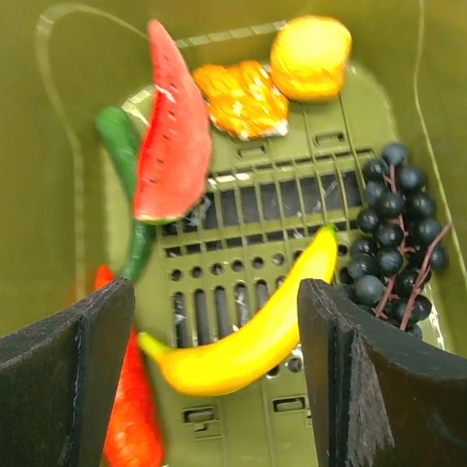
Question: Distance the end effector must still advance to draw level with the watermelon slice located at [174, 131]? Answer in millimetres. Write 'none' for anything that's not in the picture.
Answer: 170 mm from the fingertips.

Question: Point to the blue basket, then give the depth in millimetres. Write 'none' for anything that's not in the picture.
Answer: none

Question: Find a yellow banana and give the pixel. Write 'none' for anything that's not in the picture.
Answer: [254, 337]

Question: How far to the side of the end effector does the red chili located at [131, 417] lie? Answer in millimetres. Write 'none' for anything that's not in the picture.
Answer: It comes to 59 mm left.

Question: Where in the image can you see the olive basket? Write 'none' for anything that's not in the picture.
Answer: [1, 195]

